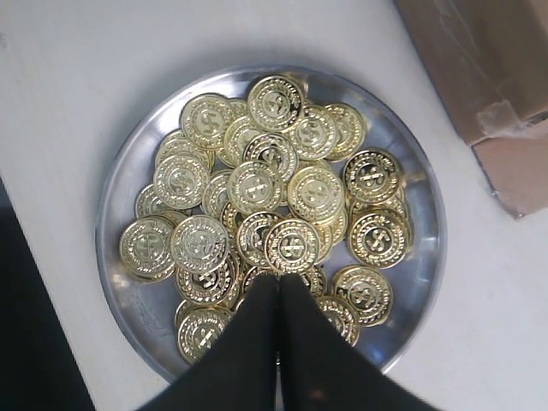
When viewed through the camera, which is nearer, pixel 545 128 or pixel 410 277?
pixel 545 128

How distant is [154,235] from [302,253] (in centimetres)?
8.8

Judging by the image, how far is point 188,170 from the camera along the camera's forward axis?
0.258 metres

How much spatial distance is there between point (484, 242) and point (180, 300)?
184 millimetres

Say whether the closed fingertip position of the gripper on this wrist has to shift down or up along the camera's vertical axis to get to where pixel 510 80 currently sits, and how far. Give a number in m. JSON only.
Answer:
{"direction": "up", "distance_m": 0.081}

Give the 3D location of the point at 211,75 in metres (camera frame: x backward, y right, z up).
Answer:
(-0.256, -0.037, 0.069)

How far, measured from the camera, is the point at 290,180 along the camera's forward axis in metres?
0.255

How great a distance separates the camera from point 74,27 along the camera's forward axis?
0.273 meters

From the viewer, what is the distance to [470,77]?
21.6 centimetres

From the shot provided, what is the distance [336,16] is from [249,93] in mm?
75

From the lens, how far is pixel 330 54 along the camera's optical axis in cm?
26.6

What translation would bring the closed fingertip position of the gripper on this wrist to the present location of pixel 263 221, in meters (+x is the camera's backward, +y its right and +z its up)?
(-0.131, -0.007, 0.015)

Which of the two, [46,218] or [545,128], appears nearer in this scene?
[545,128]

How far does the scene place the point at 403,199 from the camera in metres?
0.252

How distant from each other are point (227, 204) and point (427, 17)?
0.502ft

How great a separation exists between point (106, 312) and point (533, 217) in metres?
0.263

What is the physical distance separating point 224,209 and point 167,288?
58mm

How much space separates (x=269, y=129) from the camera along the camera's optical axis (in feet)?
0.841

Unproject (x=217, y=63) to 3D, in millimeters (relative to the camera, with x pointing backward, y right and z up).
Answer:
(-268, -35, 79)

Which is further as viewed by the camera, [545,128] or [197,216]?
[197,216]

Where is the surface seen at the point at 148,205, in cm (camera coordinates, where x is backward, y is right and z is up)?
(-25.9, -7.6, -1.0)

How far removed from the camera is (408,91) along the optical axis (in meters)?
0.262

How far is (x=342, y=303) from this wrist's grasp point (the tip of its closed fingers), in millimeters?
136

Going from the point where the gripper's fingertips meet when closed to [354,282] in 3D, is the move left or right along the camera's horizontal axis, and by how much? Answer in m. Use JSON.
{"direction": "right", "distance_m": 0.046}

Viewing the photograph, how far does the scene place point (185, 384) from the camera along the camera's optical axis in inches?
2.66
